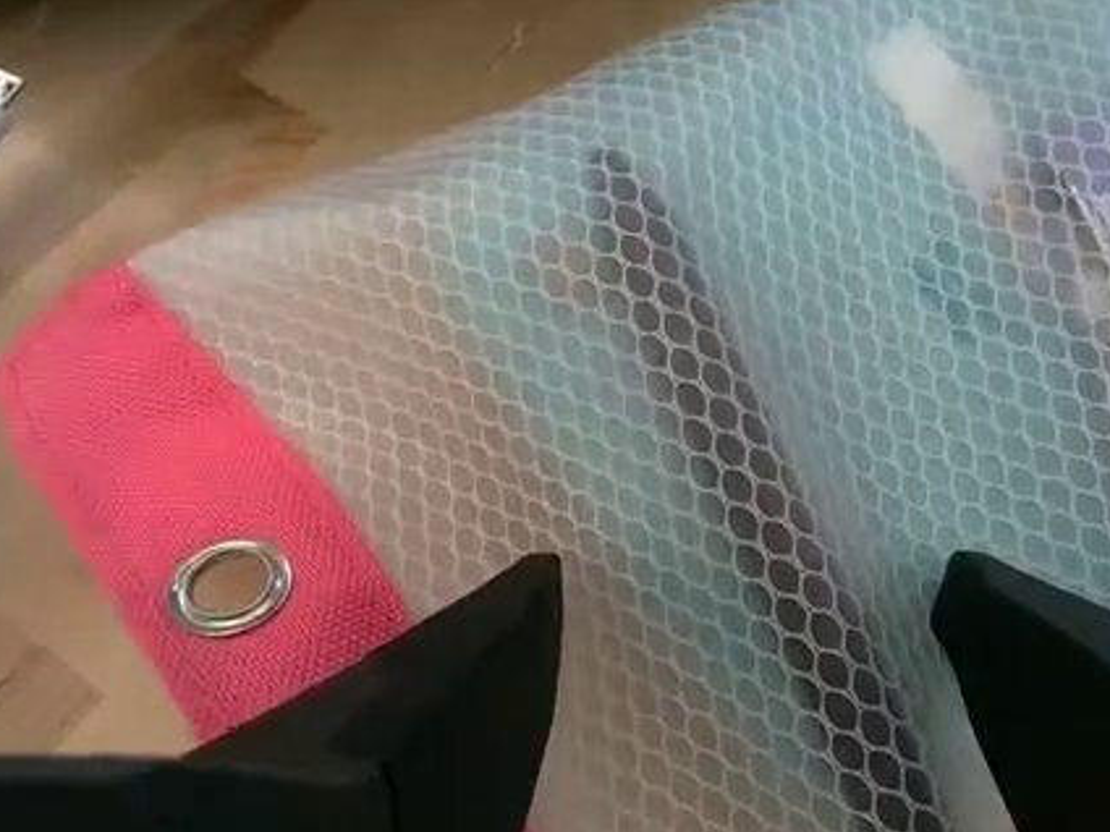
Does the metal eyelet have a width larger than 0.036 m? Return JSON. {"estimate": false}
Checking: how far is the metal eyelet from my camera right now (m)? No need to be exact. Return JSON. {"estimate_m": 0.12}
